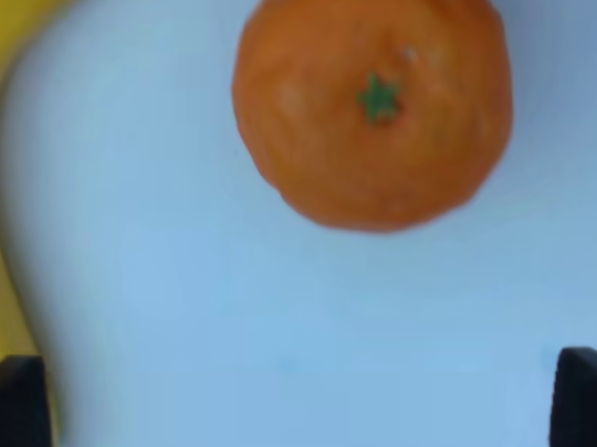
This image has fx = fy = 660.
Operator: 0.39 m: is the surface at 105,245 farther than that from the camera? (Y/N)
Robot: N
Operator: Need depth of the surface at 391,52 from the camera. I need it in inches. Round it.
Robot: 6 in
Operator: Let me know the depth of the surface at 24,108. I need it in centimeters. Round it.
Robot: 21 cm
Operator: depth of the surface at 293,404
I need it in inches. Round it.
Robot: 9 in
